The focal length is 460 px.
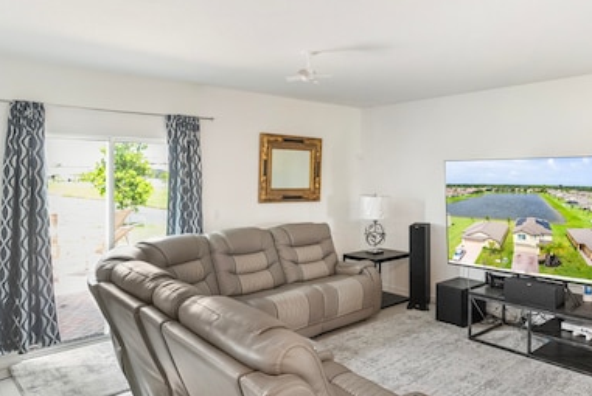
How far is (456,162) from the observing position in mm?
4520

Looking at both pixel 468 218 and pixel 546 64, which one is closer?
pixel 546 64

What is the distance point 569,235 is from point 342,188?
3200 millimetres

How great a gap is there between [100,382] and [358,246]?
12.0 feet

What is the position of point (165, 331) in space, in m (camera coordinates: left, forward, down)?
(0.53, 2.05, 0.55)

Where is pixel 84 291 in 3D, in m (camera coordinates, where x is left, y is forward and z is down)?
(2.09, 5.05, 0.92)

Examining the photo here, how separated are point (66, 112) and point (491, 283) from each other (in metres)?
4.31

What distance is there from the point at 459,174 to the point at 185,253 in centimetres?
276

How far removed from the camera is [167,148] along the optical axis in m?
4.93

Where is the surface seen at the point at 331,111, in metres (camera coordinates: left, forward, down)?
(-0.51, 6.18, -1.20)

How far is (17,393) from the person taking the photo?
3.75m

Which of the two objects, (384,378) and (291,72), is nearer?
(384,378)

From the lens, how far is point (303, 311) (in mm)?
4325

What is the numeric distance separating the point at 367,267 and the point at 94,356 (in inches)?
105

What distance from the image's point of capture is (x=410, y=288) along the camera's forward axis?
5.33 meters

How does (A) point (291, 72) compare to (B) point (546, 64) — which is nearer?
(B) point (546, 64)

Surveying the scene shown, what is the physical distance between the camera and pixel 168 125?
4.85 metres

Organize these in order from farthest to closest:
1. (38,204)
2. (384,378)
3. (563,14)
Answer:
(38,204) > (384,378) > (563,14)

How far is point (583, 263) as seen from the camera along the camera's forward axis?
11.8ft

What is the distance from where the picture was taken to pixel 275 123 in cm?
569

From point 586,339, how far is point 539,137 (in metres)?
1.94

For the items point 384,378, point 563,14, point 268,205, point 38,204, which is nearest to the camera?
point 563,14

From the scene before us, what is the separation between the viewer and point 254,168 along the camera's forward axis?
5.54 m
